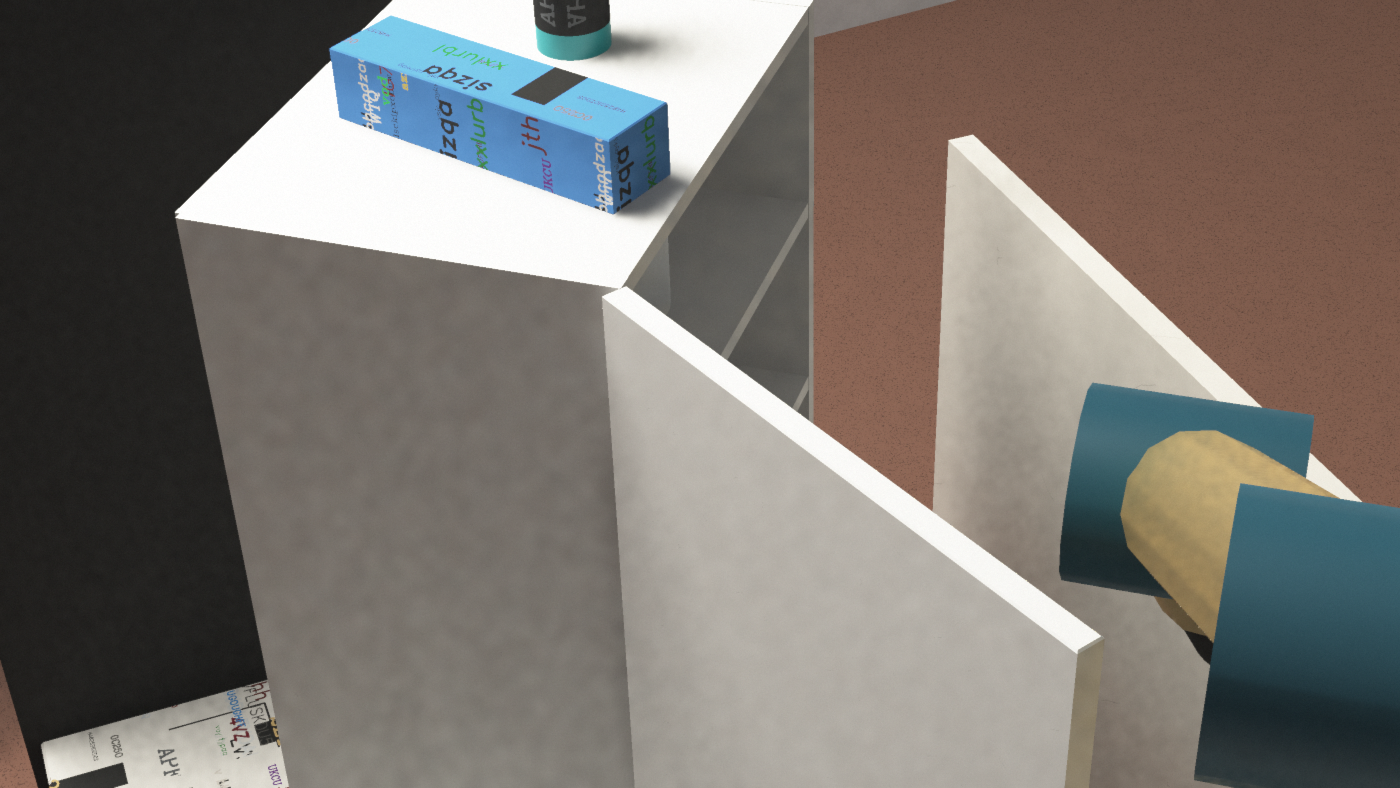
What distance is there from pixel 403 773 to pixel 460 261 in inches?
14.63

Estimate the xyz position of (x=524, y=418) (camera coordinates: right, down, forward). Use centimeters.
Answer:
(-8.7, 1.2, 106.6)

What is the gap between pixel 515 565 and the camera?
1126mm

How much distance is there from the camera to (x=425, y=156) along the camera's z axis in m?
1.110

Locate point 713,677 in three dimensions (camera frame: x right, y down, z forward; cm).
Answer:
(0.7, 13.9, 105.1)

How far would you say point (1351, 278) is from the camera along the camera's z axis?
10.096ft

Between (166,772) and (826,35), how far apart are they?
8.227ft

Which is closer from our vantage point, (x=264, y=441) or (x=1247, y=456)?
(x=1247, y=456)

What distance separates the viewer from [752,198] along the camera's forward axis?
1.322 meters

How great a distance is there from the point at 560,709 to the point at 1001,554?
0.567 meters

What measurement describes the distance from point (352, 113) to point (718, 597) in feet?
1.100

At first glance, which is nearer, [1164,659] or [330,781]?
[330,781]

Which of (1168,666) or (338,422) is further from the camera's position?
(1168,666)

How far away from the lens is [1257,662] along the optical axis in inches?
26.05

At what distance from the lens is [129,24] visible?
1263 mm

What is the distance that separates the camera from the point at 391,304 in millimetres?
1051

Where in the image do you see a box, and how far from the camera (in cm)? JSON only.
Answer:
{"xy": [503, 112], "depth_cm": 106.6}

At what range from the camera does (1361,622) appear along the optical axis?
0.655 m
